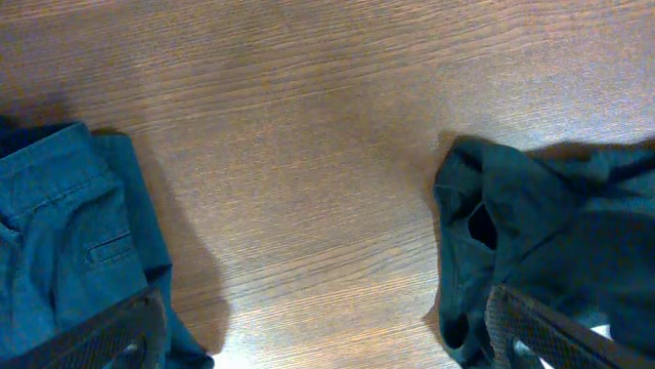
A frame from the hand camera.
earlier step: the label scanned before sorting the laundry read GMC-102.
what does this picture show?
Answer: two dark bluish pieces of fabric lie on the left and right of a brown wood-grain surface, with parts of a gripper at the bottom edge.
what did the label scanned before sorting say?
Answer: the label said GMC-102.
How far does the point located at (541, 226) lie from the point of view of this shot? (in m)
Answer: ~0.302 metres.
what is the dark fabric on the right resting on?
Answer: it's resting on a wooden surface.
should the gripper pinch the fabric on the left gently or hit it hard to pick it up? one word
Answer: gently
